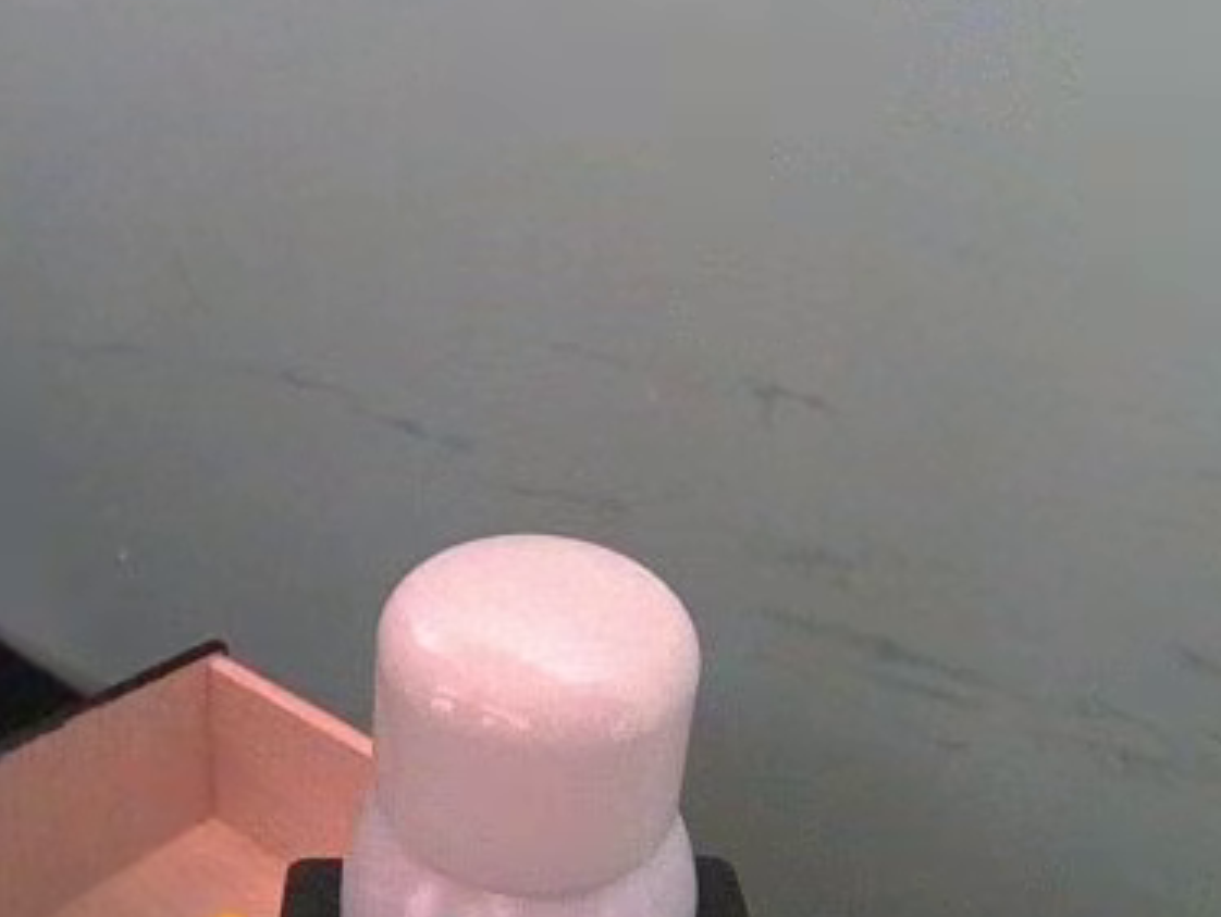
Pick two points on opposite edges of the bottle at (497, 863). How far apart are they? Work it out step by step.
Real size ≈ 3.8 cm
Edge pixels: (344, 861), (690, 866)
Size in pixels = √((690 - 344)² + (866 - 861)²) = 346 px
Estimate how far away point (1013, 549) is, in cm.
29.7
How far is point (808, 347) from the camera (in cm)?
31.3
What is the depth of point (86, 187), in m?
0.473
